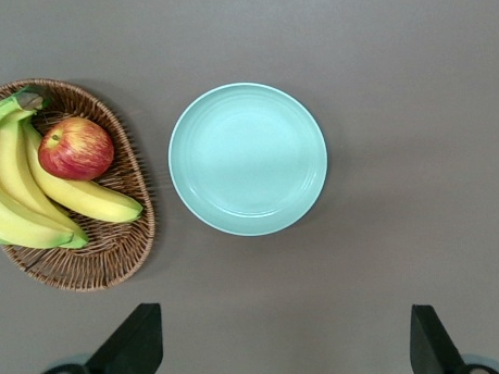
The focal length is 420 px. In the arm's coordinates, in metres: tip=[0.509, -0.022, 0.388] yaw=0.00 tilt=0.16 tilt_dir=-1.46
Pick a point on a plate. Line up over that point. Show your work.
Plate: at (247, 149)
Going straight down, the gripper lands at: (300, 129)
Gap right in the picture ≈ -0.069 m
Gap up in the picture ≈ -0.025 m
Picture right, in the arm's axes = (cos(yaw), sin(yaw)) = (cos(0.00), sin(0.00)) = (1.000, 0.000)
Picture up, in the arm's axes = (-sin(yaw), cos(yaw)) = (0.000, 1.000)
Move = gap right · picture right + gap up · picture up = -0.069 · (1.000, 0.000) + (-0.025) · (0.000, 1.000) = (-0.069, -0.025) m
Goal = tip + move = (0.509, -0.022) + (-0.069, -0.025) = (0.440, -0.047) m
Length of the move = √((-0.069)² + (-0.025)²) = 0.073 m
Already lined up (within 0.02 m)? 0.073 ≥ 0.02, so no
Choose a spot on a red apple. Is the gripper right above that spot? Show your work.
Red apple: at (77, 150)
Going straight down, the gripper lands at: (300, 129)
Gap right in the picture ≈ -0.247 m
Gap up in the picture ≈ -0.004 m
Picture right, in the arm's axes = (cos(yaw), sin(yaw)) = (cos(0.00), sin(0.00)) = (1.000, 0.000)
Picture up, in the arm's axes = (-sin(yaw), cos(yaw)) = (0.000, 1.000)
Move = gap right · picture right + gap up · picture up = -0.247 · (1.000, 0.000) + (-0.004) · (0.000, 1.000) = (-0.247, -0.004) m
Goal = tip + move = (0.509, -0.022) + (-0.247, -0.004) = (0.262, -0.026) m
Length of the move = √((-0.247)² + (-0.004)²) = 0.247 m
Lined up (within 0.02 m)? 0.247 ≥ 0.02, so no
